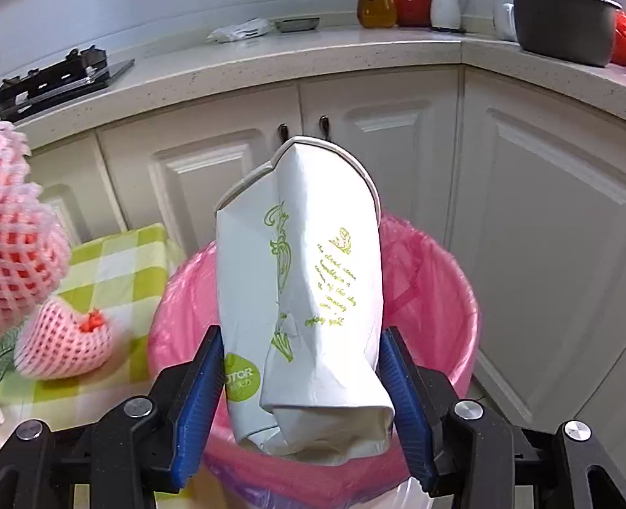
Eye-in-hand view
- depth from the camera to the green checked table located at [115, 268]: 43.8 centimetres
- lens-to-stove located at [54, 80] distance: 52.7 centimetres
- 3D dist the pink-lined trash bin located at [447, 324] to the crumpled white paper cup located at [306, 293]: 22.3 centimetres
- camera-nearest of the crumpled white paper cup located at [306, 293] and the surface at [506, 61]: the crumpled white paper cup located at [306, 293]
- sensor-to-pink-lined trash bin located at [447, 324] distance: 28.2 centimetres
